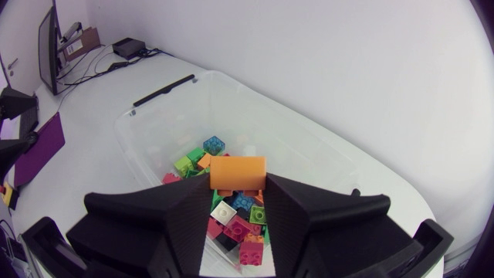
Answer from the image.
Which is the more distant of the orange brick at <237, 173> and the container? The container is farther.
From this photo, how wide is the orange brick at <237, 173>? Close to 1.8 cm.
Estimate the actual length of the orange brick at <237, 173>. I'd say 3.1 cm.
